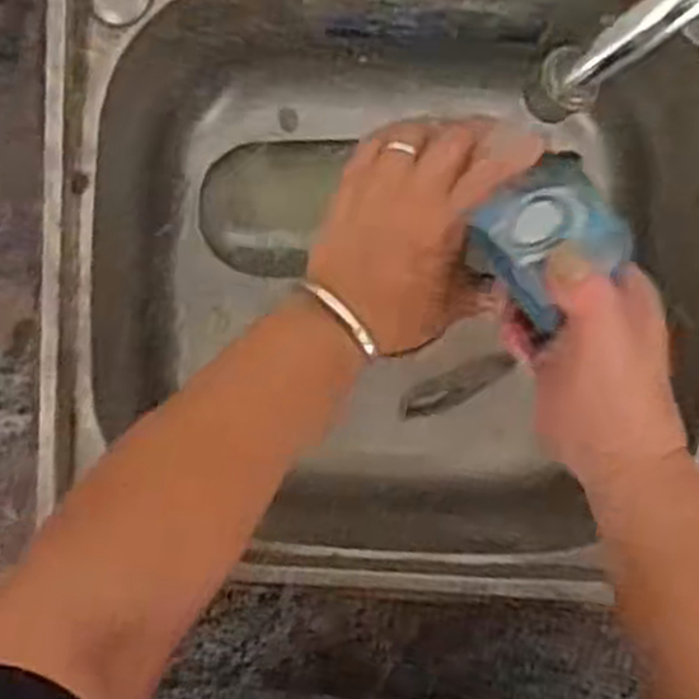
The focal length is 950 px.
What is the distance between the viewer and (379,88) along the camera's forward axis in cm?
71.7

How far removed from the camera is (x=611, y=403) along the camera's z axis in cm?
43.0

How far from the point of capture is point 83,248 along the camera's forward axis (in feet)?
1.85

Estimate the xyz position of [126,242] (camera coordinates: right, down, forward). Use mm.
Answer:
(-150, -71, 635)

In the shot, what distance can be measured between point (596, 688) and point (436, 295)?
9.93 inches

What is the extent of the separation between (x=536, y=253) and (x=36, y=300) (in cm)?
30.0

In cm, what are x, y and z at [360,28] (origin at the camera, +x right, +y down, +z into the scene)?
(0.6, -20.9, 64.9)

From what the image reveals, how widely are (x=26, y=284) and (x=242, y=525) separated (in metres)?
0.22

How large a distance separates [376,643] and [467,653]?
0.05 meters

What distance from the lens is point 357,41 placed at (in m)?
0.67

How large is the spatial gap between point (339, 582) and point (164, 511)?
0.19 m

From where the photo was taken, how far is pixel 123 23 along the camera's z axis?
564mm

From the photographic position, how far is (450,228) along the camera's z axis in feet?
1.54

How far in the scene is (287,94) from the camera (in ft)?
2.37

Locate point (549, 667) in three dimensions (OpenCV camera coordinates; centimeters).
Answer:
(11.7, 18.8, 55.4)

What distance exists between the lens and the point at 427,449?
0.79m

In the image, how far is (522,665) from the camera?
1.822ft

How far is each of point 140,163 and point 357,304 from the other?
0.712 feet
